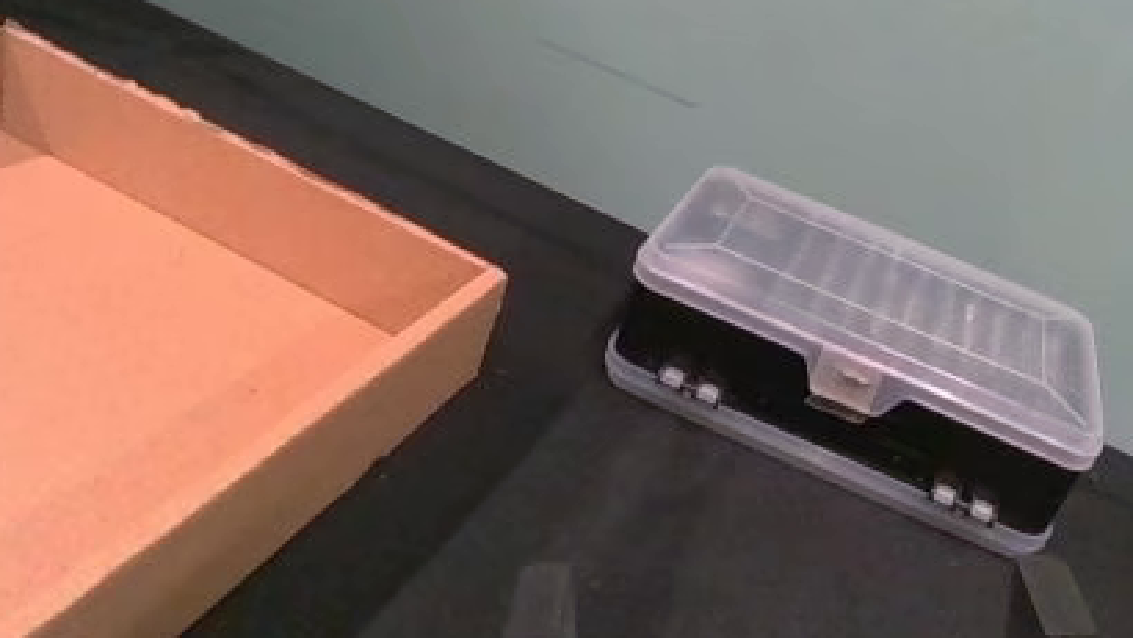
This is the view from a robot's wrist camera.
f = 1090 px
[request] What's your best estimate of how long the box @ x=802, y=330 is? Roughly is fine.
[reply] approx. 15 centimeters
